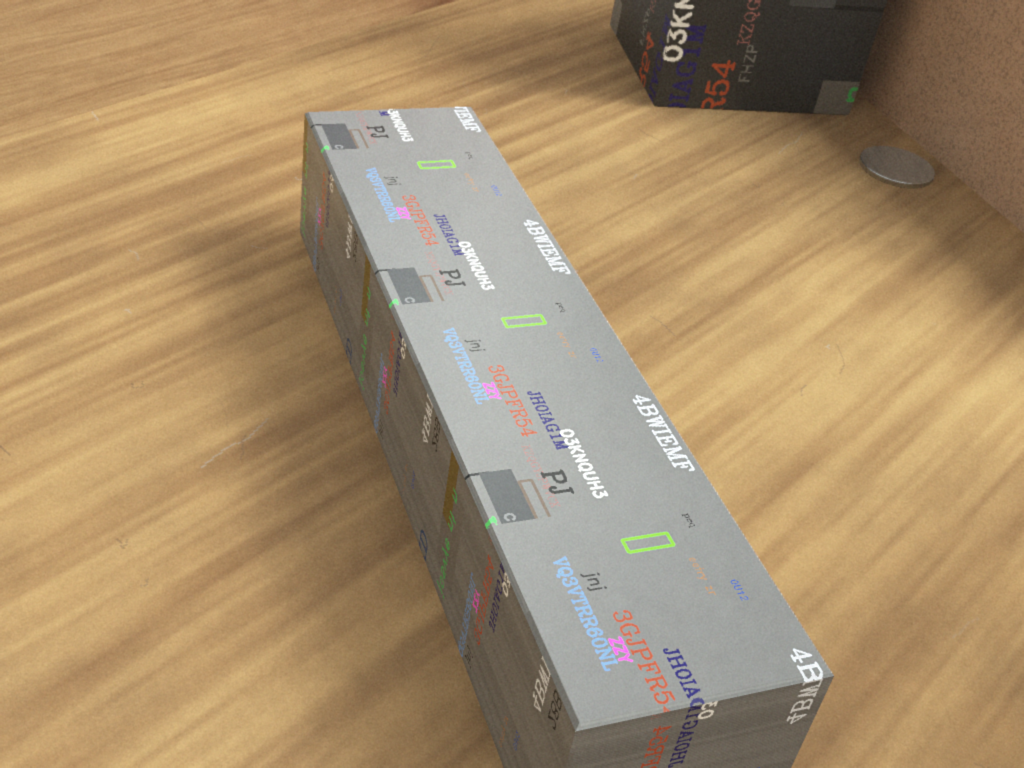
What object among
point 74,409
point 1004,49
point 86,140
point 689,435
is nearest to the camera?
point 74,409

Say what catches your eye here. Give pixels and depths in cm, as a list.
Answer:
- coin (896, 167): 43.1 cm

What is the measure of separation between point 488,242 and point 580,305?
2.9 cm

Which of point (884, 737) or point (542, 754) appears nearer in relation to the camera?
point (542, 754)

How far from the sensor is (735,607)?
21.4 cm

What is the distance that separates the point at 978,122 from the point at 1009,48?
0.087 feet

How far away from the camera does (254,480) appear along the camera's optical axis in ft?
0.91

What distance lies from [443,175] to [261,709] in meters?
0.14

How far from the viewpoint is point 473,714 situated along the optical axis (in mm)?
236

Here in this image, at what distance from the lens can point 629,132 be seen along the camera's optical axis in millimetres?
428

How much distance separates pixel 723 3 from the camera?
424mm

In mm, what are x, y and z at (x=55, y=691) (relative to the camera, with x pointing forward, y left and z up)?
(228, 82, -55)

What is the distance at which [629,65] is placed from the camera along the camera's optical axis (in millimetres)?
470

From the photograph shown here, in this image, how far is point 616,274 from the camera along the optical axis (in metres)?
0.36

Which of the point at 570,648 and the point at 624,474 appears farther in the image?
the point at 624,474

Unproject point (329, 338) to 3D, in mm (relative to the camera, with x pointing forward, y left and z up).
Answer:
(318, 46, 11)

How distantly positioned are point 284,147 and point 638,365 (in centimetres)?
13.7

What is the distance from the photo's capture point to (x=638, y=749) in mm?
201
